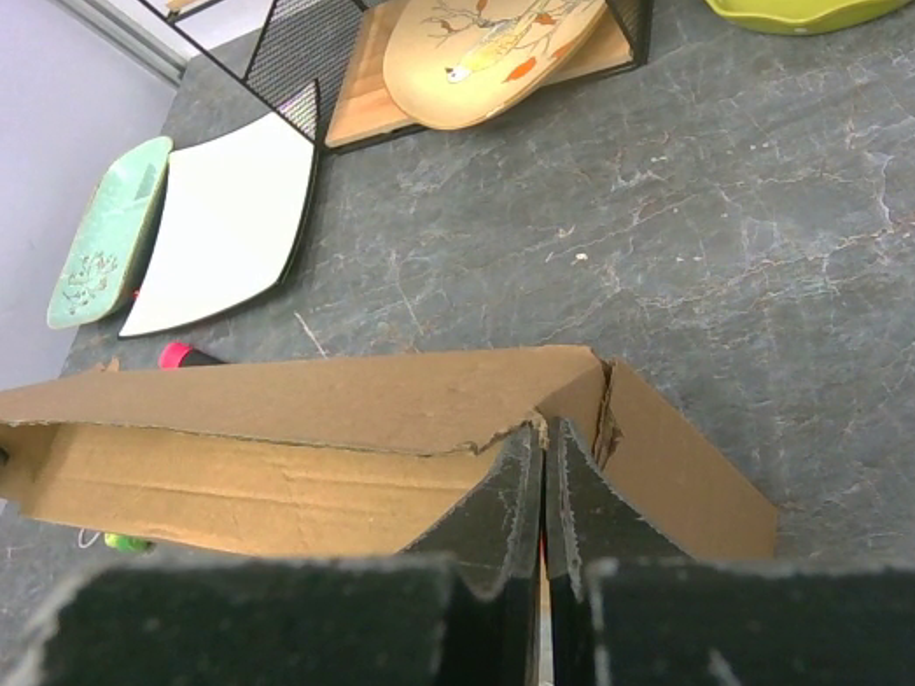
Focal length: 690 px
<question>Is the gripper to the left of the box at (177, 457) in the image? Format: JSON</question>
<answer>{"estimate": false}</answer>
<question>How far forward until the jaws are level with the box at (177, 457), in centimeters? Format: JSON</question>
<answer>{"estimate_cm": 5.1}</answer>
